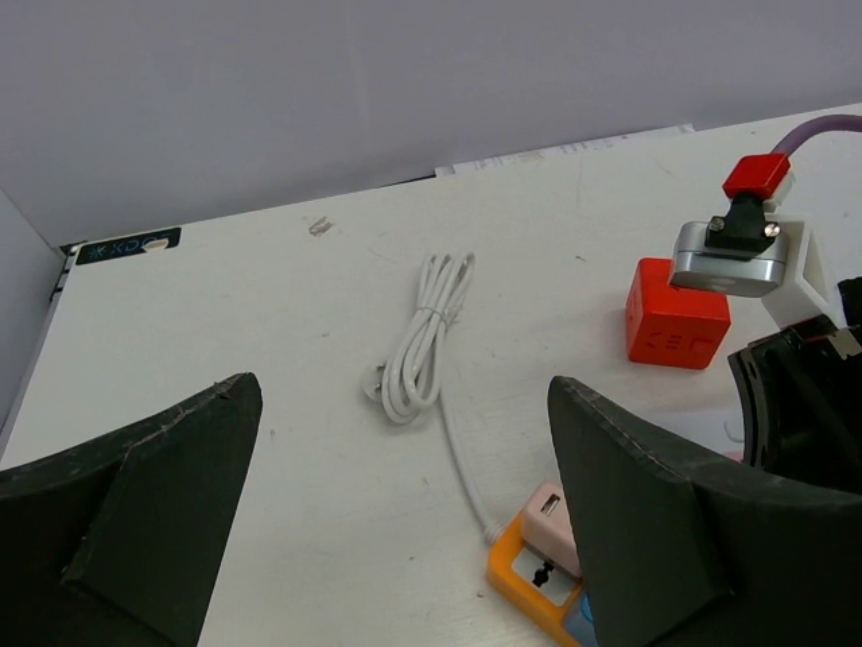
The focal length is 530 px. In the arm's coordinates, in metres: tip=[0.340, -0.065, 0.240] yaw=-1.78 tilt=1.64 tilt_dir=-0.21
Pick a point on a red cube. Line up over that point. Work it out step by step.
Red cube: pixel (678, 326)
Spot straight below the gripper: (439, 613)
Gap right in the image: about 0.176 m
Gap up in the image: about 0.169 m
Image right, in the arm's axes = (cos(yaw), sin(yaw)) = (cos(-1.78), sin(-1.78)) = (-0.208, -0.978)
Image up, in the arm's axes = (-sin(yaw), cos(yaw)) = (0.978, -0.208)
Move = gap right * image right + gap up * image up = 0.176 * (-0.208, -0.978) + 0.169 * (0.978, -0.208) = (0.129, -0.207) m
Goal = tip + move = (0.340, -0.065) + (0.129, -0.207) = (0.469, -0.272) m
Length of the move = sqrt(0.129^2 + (-0.207)^2) = 0.244 m
Lined up before moving (within 0.02 m)? 0.244 >= 0.02, so no
